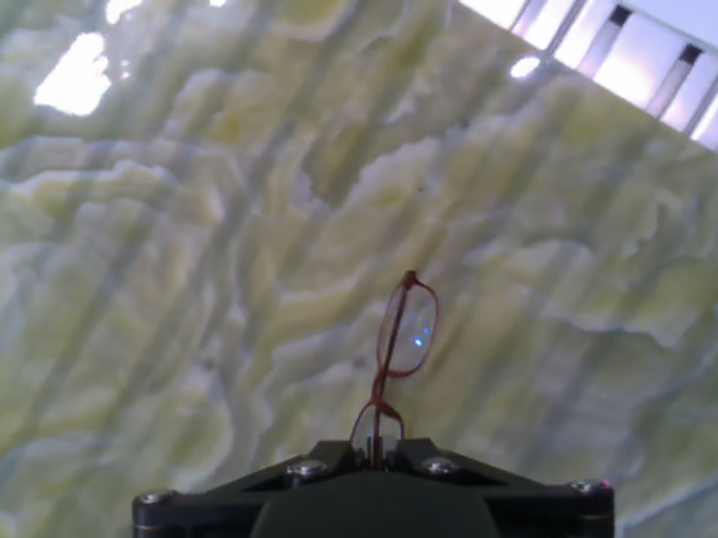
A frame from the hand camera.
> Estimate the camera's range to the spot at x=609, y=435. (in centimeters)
34.0cm.
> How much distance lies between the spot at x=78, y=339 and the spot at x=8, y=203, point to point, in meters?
It comes to 0.083m.
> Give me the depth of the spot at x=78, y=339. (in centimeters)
Close to 37.6cm.
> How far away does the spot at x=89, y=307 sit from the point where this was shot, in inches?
About 14.7in from the camera.
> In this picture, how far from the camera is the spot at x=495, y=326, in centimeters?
Approximately 34.6cm.
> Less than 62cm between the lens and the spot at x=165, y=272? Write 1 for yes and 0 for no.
1
